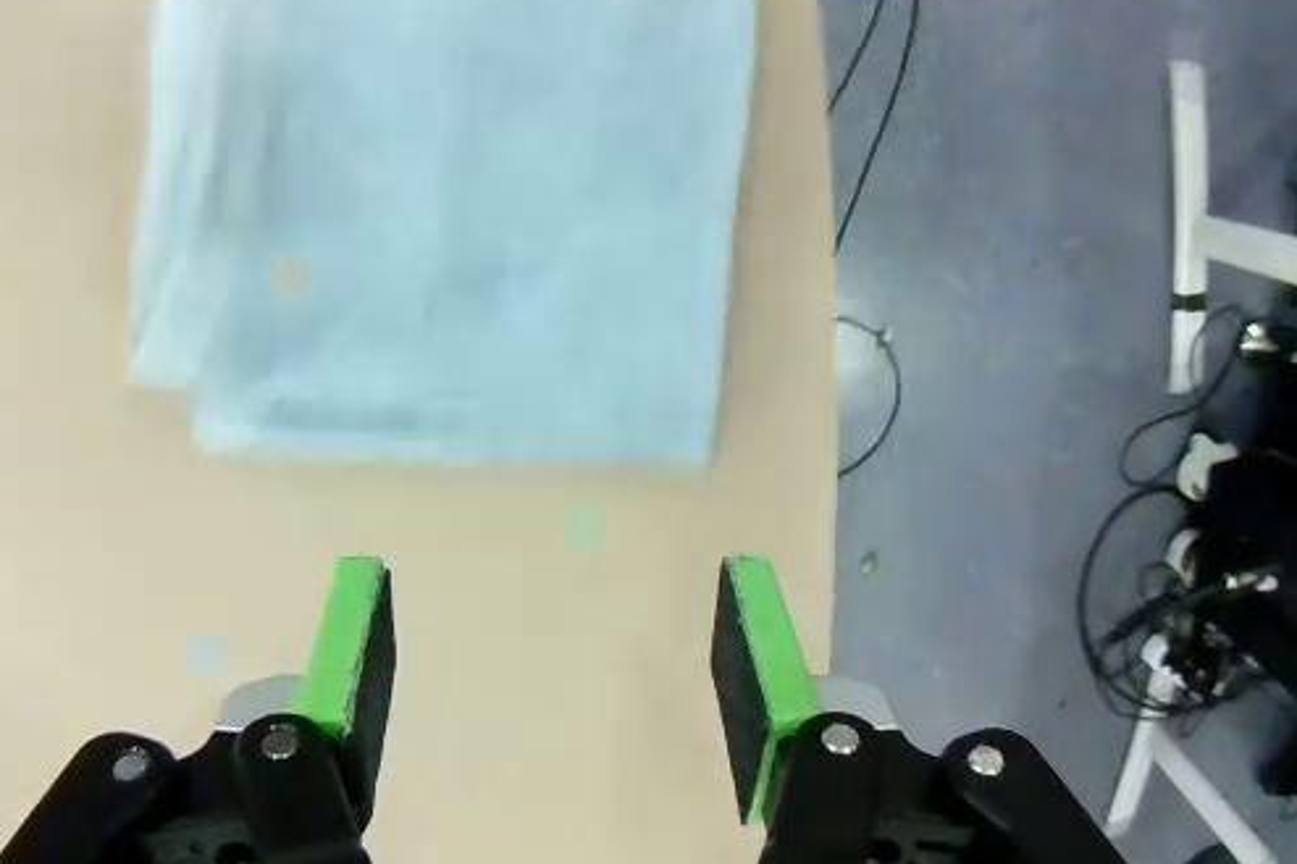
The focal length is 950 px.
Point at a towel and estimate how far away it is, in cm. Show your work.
Position in the image: (447, 263)
Endpoints: (148, 133), (736, 192)
Size in the image = sqrt((736 - 148)^2 + (192 - 133)^2) = 591 px
Real size: about 17.7 cm
Distance from the camera = focal length * real size / size in the image = 950 * 17.7 / 591 = 28.5 cm
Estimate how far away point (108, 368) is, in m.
0.310
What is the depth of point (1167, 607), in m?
1.303
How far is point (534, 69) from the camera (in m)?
0.264
